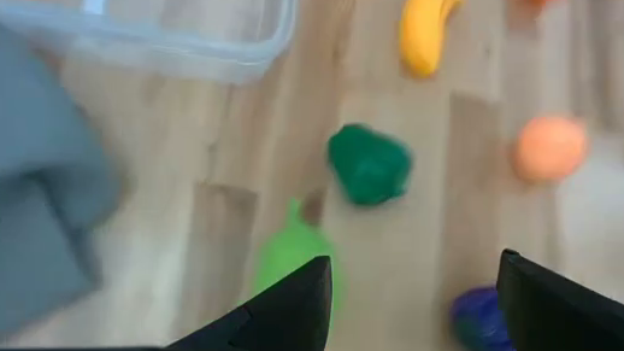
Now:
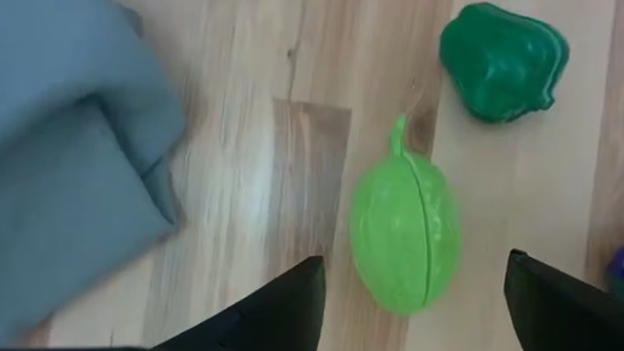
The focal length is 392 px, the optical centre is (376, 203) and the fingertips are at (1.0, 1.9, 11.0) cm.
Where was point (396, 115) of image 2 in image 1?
[293, 198]
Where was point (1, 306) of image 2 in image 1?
out of view
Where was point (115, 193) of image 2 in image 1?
[42, 254]
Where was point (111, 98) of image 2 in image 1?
[55, 173]
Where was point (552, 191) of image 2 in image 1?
[408, 257]
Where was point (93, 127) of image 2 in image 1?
[33, 197]
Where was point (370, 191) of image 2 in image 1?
[273, 252]
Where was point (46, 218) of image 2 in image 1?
out of view
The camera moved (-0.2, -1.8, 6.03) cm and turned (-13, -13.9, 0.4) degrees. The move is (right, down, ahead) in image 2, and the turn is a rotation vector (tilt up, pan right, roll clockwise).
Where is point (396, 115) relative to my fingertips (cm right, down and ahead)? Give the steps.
Match in image 1: (293, 198)
Lens distortion: small
Corrected for the turn = (293, 198) rotated by (13, 13.9, -0.4) degrees = (388, 108)
Parallax in x = 388 - 396 = -8 px, too small to triangulate
Depth by eye ≈ 20.1 cm
Right of the camera = (x - centre x) * depth / focal length = (396 - 376) * 20.1 / 392 = 1.0 cm
Down from the camera = (y - centre y) * depth / focal length = (115 - 203) * 20.1 / 392 = -4.5 cm
Offset = (right, down, depth) - fingertips = (1.0, -4.5, 20.1) - (1.0, 1.9, 11.0) = (0.0, -6.4, 9.1) cm
Is that point where the fingertips would close? no
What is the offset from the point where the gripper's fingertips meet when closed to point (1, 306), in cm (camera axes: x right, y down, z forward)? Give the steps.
Match in image 1: out of view, so can't triangulate
Depth by eye ≈ 16.9 cm
Right of the camera ≈ -16.4 cm
Down from the camera ≈ 4.5 cm
Offset = (right, down, depth) - fingertips = (-16.4, 4.5, 16.9) - (1.0, 1.9, 11.0) = (-17.4, 2.6, 5.9) cm
Is that point where the fingertips would close? no
